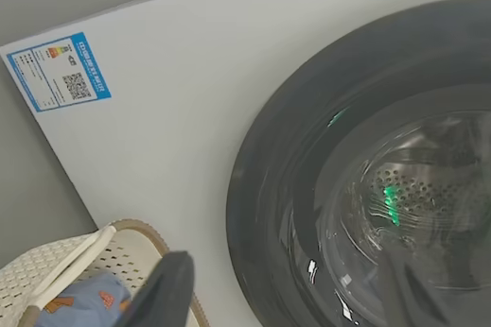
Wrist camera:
The depth of the blue label sticker is 47 cm.
The true width of the blue label sticker is 7 cm.
